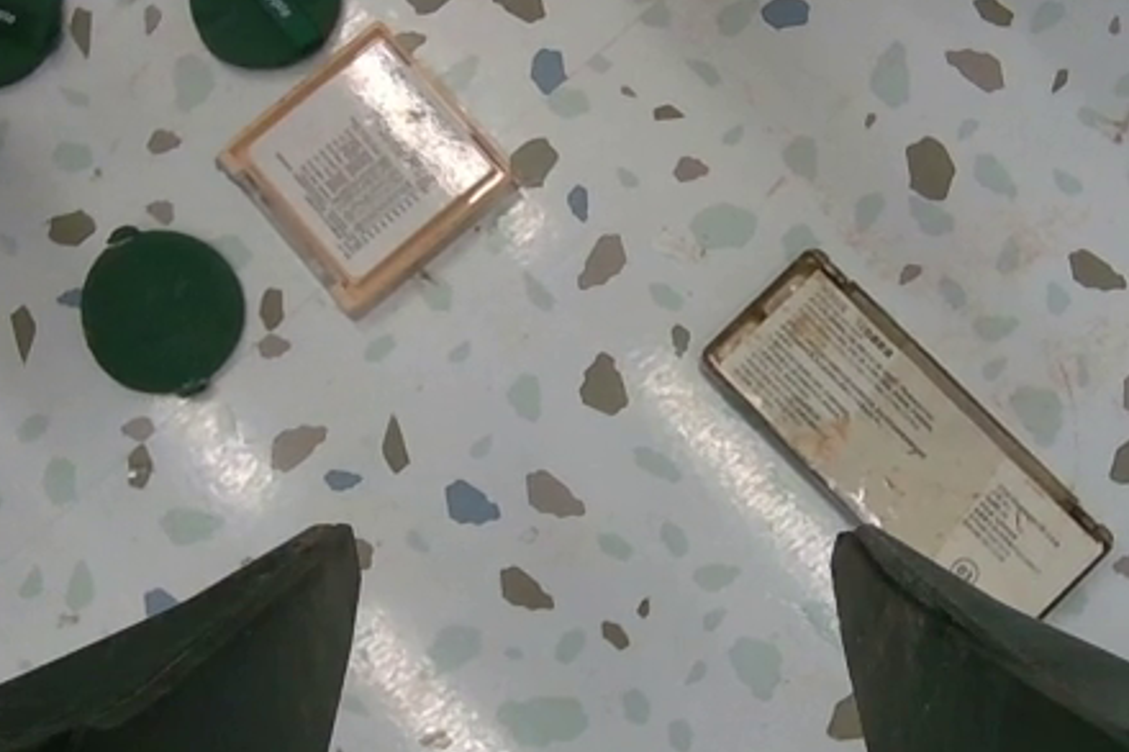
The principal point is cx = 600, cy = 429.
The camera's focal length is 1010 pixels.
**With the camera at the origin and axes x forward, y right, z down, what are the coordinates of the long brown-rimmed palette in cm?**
30.8, 9.2, 0.0

